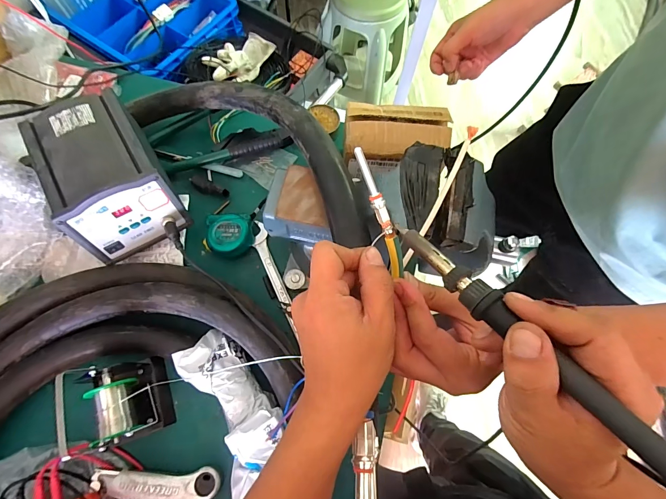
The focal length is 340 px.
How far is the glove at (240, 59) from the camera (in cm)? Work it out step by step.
Edges: (213, 80), (274, 43)
Actual span ≈ 15.5 cm
Span in pixels = sqrt((274 - 213)^2 + (80 - 43)^2) = 71 px
Distance from the camera = focal length * actual span / span in pixels = 340 * 15.5 / 71 = 74.2 cm
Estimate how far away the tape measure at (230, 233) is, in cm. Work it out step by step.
Edges: (205, 236), (255, 236)
Actual span ≈ 7.3 cm
Span in pixels = 255 - 205 = 50 px
Distance from the camera = focal length * actual span / span in pixels = 340 * 7.3 / 50 = 49.6 cm
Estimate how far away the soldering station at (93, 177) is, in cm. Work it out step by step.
Edges: (59, 101), (140, 251)
Actual span ≈ 22.8 cm
Span in pixels = sqrt((140 - 59)^2 + (251 - 101)^2) = 170 px
Distance from the camera = focal length * actual span / span in pixels = 340 * 22.8 / 170 = 45.6 cm
